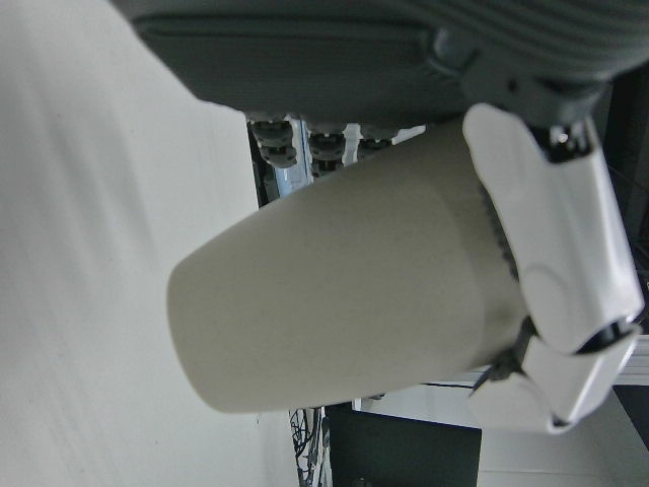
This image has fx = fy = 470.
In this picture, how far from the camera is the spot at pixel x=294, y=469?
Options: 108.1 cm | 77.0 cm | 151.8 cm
77.0 cm
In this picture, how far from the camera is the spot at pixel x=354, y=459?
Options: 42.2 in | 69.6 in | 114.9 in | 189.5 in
42.2 in
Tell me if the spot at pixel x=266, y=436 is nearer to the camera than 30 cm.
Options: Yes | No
No
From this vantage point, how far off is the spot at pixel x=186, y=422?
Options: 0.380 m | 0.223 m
0.380 m
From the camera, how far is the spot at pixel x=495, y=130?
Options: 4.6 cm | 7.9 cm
7.9 cm
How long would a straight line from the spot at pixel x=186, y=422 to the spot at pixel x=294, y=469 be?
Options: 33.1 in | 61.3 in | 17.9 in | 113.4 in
17.9 in
